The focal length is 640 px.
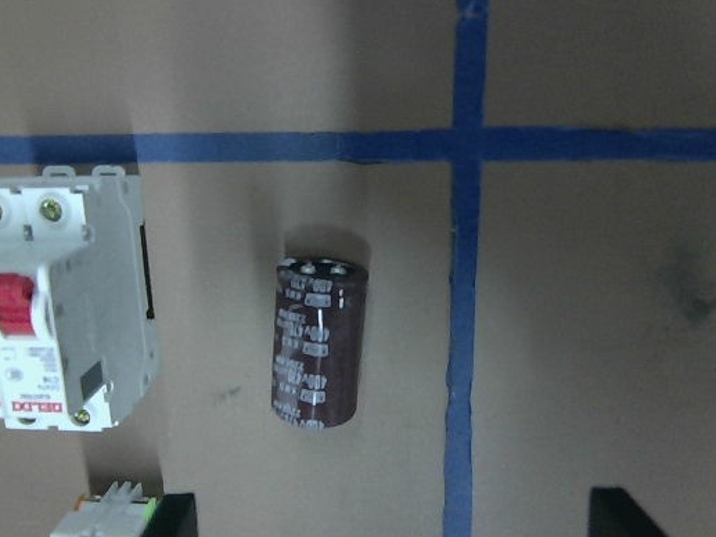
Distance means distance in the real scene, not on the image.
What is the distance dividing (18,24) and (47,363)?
117 millimetres

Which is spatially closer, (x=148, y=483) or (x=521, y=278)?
(x=521, y=278)

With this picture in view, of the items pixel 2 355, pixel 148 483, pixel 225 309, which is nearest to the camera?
pixel 2 355

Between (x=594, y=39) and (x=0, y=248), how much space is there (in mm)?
186

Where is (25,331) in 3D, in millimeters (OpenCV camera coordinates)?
(-86, 16, 164)

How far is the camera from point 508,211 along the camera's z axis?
21.5 centimetres

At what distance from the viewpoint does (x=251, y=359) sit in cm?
23.5

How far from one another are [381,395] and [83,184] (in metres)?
0.124

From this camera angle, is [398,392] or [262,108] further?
[398,392]

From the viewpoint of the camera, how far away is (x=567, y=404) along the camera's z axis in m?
0.232

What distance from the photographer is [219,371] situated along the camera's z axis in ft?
0.778

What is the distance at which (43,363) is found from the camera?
0.167m

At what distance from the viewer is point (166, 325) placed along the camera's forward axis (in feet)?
0.766

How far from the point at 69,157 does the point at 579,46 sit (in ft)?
0.563

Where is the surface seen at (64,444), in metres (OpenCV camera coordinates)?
(-0.116, 0.070, 0.249)

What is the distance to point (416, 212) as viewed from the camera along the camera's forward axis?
21.7 cm

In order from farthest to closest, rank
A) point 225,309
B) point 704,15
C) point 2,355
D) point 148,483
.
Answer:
point 148,483 > point 225,309 > point 704,15 > point 2,355

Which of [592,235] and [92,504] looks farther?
[92,504]

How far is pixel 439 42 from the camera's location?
0.202 meters

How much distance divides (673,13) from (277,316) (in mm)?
153

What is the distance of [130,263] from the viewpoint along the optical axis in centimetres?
21.2

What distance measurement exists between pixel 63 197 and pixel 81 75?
0.056 metres

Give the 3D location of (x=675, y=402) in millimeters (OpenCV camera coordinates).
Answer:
(112, 47, 230)
